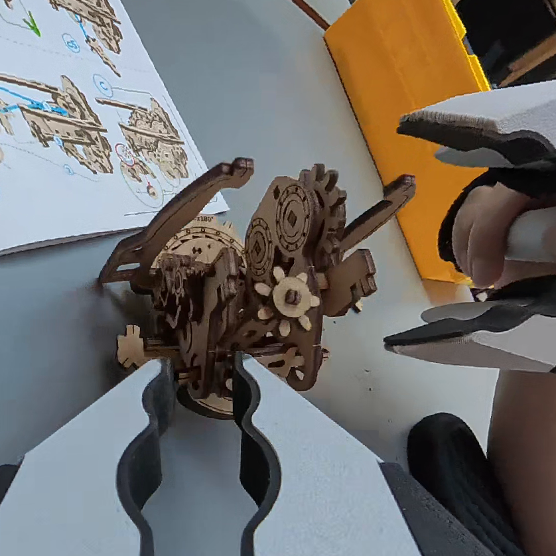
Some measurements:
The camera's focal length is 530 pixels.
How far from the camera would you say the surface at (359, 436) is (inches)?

approx. 11.4 in

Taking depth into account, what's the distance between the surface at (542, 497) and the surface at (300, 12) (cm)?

approx. 46.8 cm

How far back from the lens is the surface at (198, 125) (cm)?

approx. 29.1 cm

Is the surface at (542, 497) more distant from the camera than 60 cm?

no

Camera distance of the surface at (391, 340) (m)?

approx. 0.187 m

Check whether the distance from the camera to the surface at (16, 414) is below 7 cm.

no

